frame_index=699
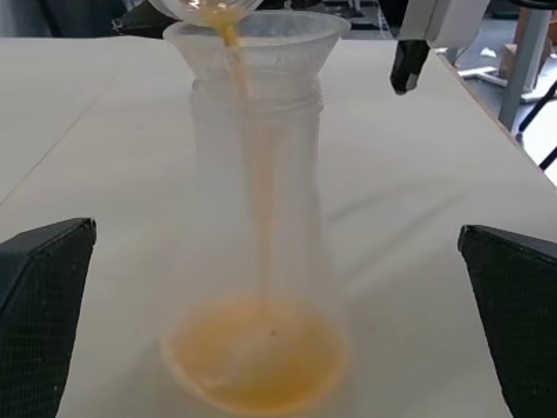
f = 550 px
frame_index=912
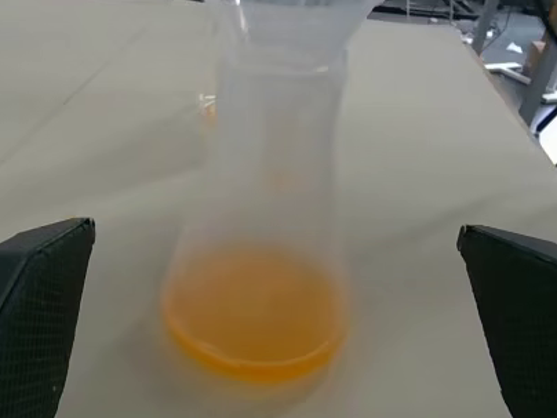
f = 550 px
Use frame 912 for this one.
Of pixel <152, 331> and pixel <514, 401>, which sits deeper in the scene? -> pixel <152, 331>
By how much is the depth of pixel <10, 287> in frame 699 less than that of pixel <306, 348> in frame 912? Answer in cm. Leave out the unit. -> 17.0
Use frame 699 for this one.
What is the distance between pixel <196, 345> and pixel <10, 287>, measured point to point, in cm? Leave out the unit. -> 19.1
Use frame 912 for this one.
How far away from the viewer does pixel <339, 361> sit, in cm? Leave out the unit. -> 23.4
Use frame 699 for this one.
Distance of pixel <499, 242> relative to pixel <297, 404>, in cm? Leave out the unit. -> 15.4
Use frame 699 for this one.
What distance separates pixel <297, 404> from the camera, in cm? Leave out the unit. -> 22.5
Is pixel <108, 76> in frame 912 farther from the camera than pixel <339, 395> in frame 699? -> Yes.
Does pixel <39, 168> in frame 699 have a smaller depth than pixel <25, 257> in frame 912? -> No.
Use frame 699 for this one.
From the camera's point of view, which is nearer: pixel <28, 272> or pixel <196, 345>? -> pixel <28, 272>
